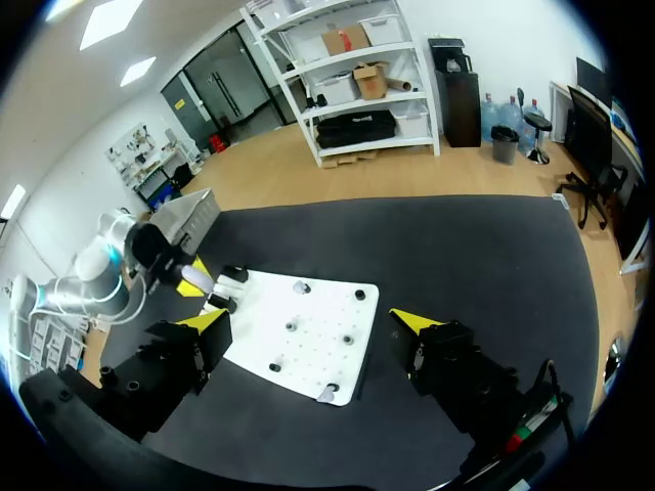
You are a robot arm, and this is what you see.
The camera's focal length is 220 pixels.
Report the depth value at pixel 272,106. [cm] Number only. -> 342.7
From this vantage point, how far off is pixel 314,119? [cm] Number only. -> 217.9
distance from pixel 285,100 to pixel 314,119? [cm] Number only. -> 168.0
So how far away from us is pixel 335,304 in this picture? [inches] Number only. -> 10.8
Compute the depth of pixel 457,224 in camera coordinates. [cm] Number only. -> 28.3
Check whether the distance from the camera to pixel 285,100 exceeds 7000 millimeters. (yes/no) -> no
